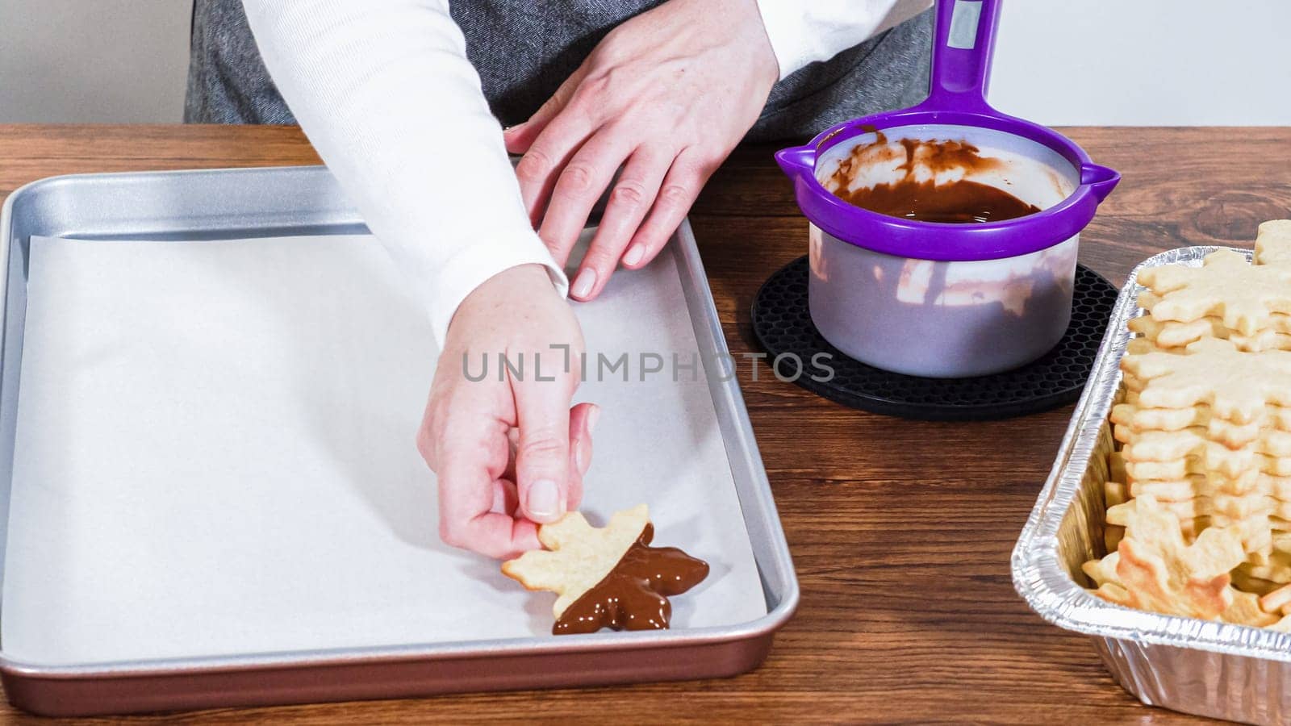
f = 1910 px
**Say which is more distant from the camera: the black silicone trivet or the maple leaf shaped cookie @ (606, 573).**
The black silicone trivet, I'd say.

